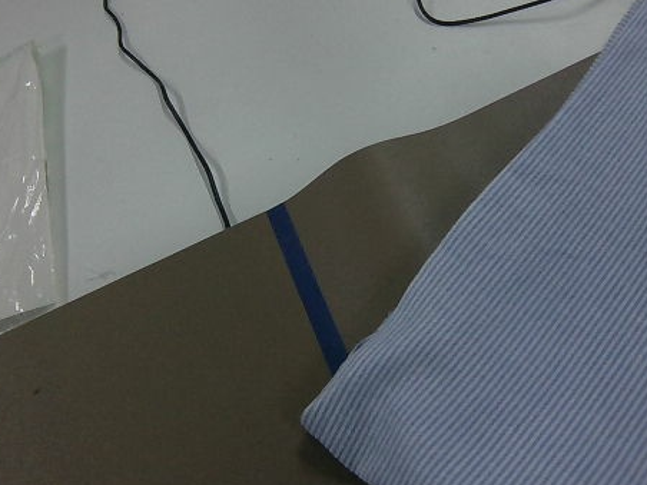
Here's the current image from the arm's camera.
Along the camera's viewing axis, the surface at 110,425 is 299mm out.
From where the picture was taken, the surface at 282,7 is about 572mm away.
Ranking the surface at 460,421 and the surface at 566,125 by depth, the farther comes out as the surface at 566,125.
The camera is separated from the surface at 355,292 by 300mm.
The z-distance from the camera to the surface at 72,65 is 604mm.
